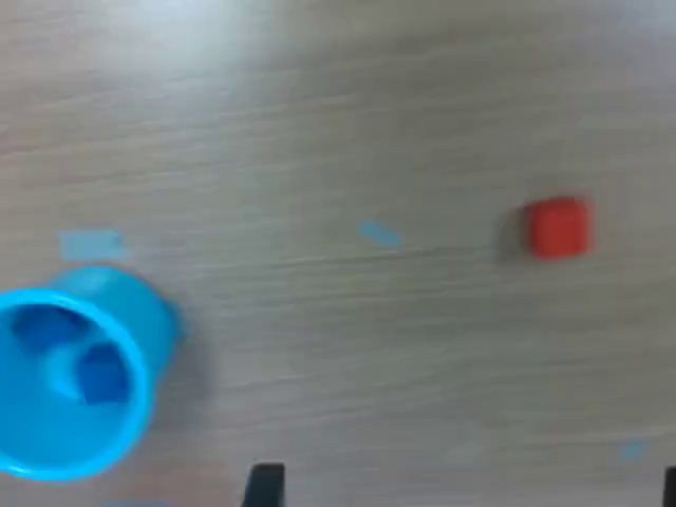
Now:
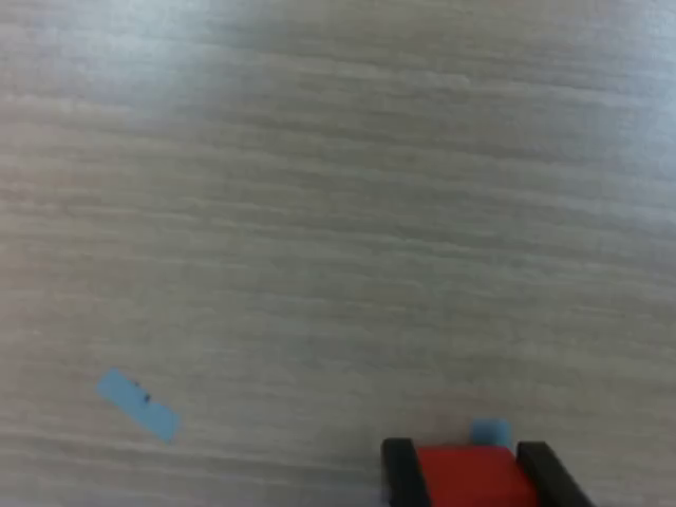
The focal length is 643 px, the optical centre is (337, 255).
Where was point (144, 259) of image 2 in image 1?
[365, 167]
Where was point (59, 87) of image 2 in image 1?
[315, 96]
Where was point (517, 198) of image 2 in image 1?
[536, 98]
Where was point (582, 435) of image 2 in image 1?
[586, 205]
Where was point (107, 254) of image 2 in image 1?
[349, 168]
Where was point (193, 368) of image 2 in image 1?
[397, 212]
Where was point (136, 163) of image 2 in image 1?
[355, 123]
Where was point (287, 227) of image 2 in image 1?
[429, 137]
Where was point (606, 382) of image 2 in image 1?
[594, 177]
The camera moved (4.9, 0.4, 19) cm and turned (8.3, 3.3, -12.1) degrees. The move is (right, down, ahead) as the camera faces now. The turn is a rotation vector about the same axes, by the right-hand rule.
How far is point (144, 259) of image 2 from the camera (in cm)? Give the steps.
Same point in image 1: (365, 167)
Lens distortion: small
With the camera's turn undone = (365, 167) rotated by (-8.3, -3.3, 12.1) degrees = (336, 264)
Disparity in x = 336 - 144 = 192 px
Pixels from centre = 336 - 337 = -1 px
Depth = (focal length * move right - pixels from centre * move ahead) / disparity = (643 * 4.9 - (-1) * 19) / 192 = (3150.7 - (-19)) / 192 = 3169.7 / 192 = 16.5 cm
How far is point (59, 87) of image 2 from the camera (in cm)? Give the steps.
Same point in image 1: (315, 96)
Lens distortion: small
With the camera's turn undone = (315, 96) rotated by (-8.3, -3.3, 12.1) degrees = (302, 186)
Disparity in x = 302 - 59 = 243 px
Pixels from centre = 302 - 337 = -35 px
Depth = (focal length * move right - pixels from centre * move ahead) / disparity = (643 * 4.9 - (-35) * 19) / 243 = (3150.7 - (-665)) / 243 = 3815.7 / 243 = 15.7 cm
